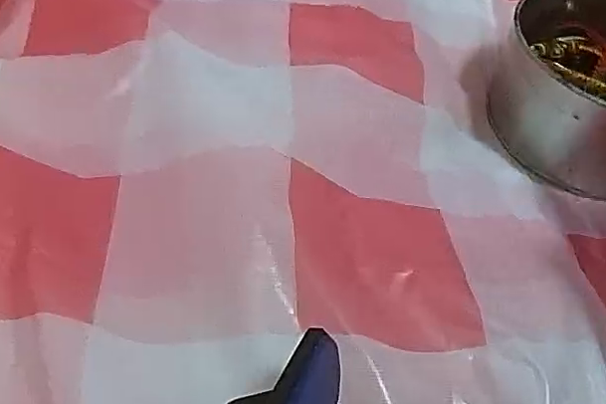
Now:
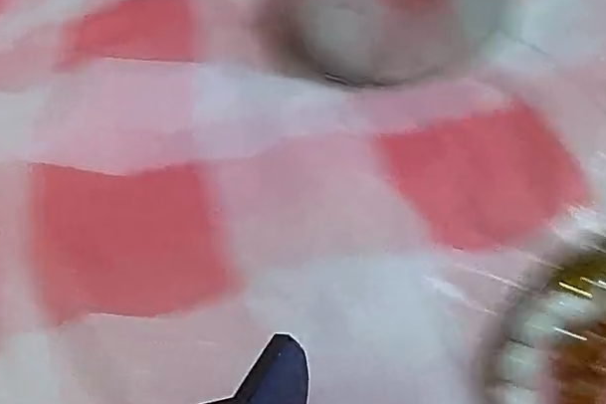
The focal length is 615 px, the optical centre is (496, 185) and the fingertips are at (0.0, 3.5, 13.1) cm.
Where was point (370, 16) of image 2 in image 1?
[581, 125]
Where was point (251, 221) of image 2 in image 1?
[483, 283]
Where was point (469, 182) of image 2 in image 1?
out of view
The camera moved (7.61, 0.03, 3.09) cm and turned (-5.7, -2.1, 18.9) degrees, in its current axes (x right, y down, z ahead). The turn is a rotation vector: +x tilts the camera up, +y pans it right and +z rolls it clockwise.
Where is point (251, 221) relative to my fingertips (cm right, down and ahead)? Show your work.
Same point in image 1: (483, 283)
Lens distortion: noticeable, but triangulation still works here
Without the rotation = (483, 283) rotated by (5.7, 2.1, -18.9) degrees = (527, 217)
Parallax in x = 527 - 251 = 276 px
Pixels from centre = 527 - 496 = 31 px
Depth = (focal length * move right - pixels from centre * move ahead) / parallax = (615 * 7.61 - 31 * 3.09) / 276 = (4680.15 - 95.79) / 276 = 4584.36 / 276 = 16.6 cm
Right of the camera: about -7.0 cm
Down from the camera: about 1.0 cm
From the fingertips = (right, down, depth) - fingertips = (-7.0, 1.0, 16.6) - (0.0, 3.5, 13.1) = (-7.0, -2.5, 3.5) cm
Between the fingers? no
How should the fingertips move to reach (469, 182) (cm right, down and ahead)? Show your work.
Same point in image 1: out of view, so can't triangulate
Estimated depth: about 18.7 cm
Right of the camera = (x - centre x) * depth / focal length = (469 - 496) * 18.7 / 615 = -0.8 cm
Down from the camera = (y - centre y) * depth / focal length = (182 - 185) * 18.7 / 615 = -0.1 cm
From the fingertips = (right, down, depth) - fingertips = (-0.8, -0.1, 18.7) - (0.0, 3.5, 13.1) = (-0.8, -3.6, 5.6) cm
Between the fingers? no
